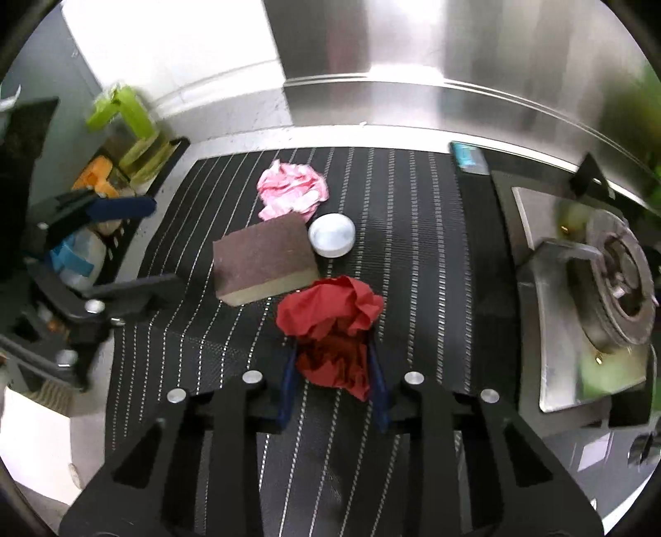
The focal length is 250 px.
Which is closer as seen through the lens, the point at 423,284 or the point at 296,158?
the point at 423,284

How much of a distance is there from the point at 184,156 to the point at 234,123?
9.2 centimetres

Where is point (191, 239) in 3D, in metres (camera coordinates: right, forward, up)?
(-0.134, 0.218, 0.027)

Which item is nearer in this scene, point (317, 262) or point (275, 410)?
point (275, 410)

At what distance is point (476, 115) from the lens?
208 millimetres

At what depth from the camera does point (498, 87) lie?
172 mm

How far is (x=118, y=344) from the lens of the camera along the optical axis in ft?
0.58

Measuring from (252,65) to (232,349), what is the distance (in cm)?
28.9

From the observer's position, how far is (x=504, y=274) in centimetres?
15.6

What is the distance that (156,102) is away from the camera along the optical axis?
0.24m

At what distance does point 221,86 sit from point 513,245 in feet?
1.15

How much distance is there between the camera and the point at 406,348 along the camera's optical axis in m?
0.15

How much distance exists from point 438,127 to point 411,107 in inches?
1.56

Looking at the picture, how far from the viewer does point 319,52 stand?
0.19 meters

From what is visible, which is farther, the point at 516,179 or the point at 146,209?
the point at 516,179

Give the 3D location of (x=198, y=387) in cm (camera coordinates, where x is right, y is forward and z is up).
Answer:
(-9.8, 15.5, -8.8)

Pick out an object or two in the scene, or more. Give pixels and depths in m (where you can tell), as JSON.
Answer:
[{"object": "black striped mat", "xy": [413, 256], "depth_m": 0.177}, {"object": "crumpled red paper ball", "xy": [331, 326]}, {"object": "green oil jug", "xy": [132, 136]}, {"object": "crumpled pink paper ball", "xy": [293, 194], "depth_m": 0.185}, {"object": "brown sponge block", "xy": [262, 258], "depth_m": 0.165}, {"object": "gas stove", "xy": [612, 289]}]

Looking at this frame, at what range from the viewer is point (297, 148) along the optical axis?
252mm
